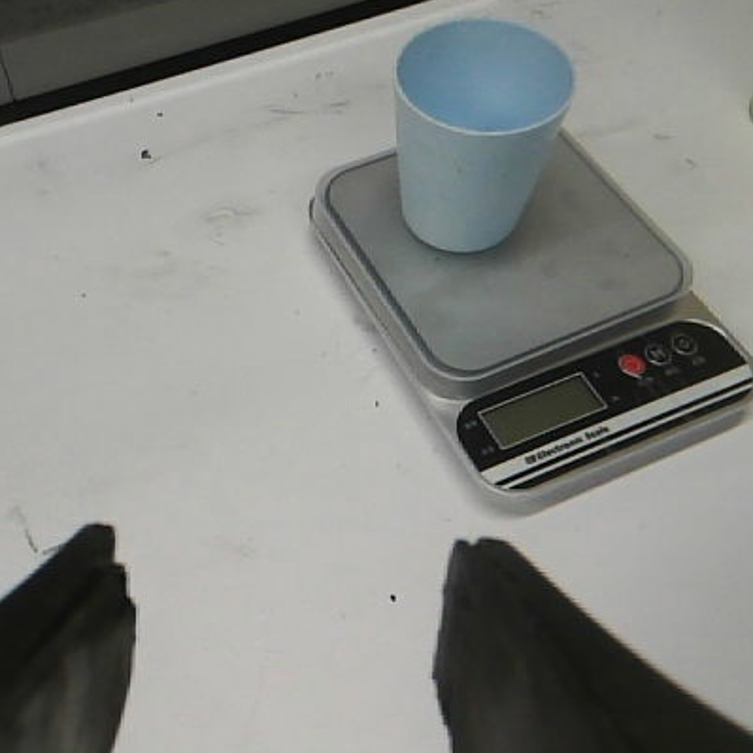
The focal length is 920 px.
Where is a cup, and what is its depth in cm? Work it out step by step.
Pixel: (482, 82)
Edge pixels: (484, 19), (484, 248)
Apparent size = 248 - 19 = 229 px
True size: about 9.9 cm
Distance from the camera = focal length * true size / apparent size = 920 * 9.9 / 229 = 39.8 cm
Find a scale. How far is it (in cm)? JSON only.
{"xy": [561, 351], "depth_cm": 41.9}
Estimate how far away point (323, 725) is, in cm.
35.5
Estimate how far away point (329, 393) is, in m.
0.443
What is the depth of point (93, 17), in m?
0.529
